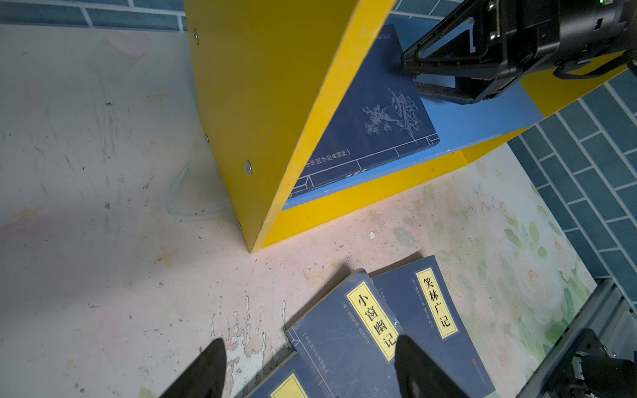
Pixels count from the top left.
Question: Find: distance between gripper tips and the book at [343, 336]. Use a full sentence.
Answer: The gap from the gripper tips to the book at [343, 336] is around 20.9 centimetres.

